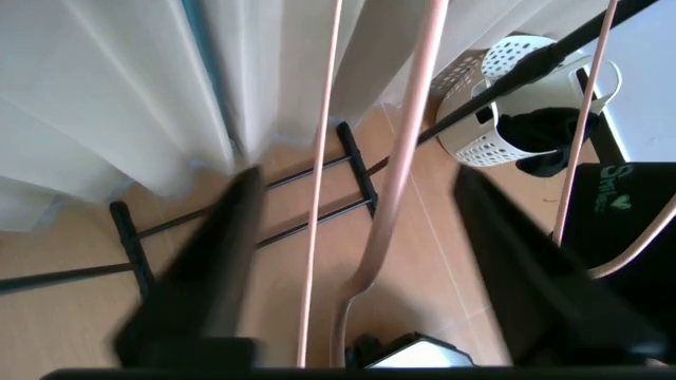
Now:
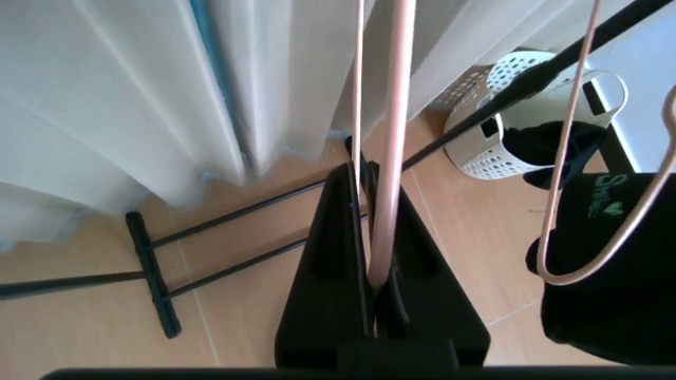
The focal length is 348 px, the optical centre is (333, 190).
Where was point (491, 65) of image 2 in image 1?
[486, 50]
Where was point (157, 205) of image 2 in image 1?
[143, 194]
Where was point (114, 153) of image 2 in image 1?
[94, 142]
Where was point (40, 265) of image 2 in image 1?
[20, 258]
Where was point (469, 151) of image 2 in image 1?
[463, 138]
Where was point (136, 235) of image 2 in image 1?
[121, 226]
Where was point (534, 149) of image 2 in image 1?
[528, 136]
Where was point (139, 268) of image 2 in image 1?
[126, 260]
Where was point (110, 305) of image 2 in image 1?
[96, 298]
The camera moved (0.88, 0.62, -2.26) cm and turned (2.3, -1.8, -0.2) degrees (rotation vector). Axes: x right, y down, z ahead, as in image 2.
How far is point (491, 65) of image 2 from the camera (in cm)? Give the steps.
Same point in image 1: (486, 50)
Lens distortion: small
Without the rotation = (486, 50) rotated by (-2.3, 1.8, 0.2) degrees = (497, 65)
Parallax in x = 497 − 491 = 6 px, too small to triangulate
Depth by eye ≈ 105.4 cm
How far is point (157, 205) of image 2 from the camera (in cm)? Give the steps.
Same point in image 1: (143, 194)
Lens distortion: small
Without the rotation = (143, 194) rotated by (-2.3, 1.8, 0.2) degrees = (157, 207)
Parallax in y = 207 − 205 = 2 px, too small to triangulate
Depth by eye ≈ 113.2 cm
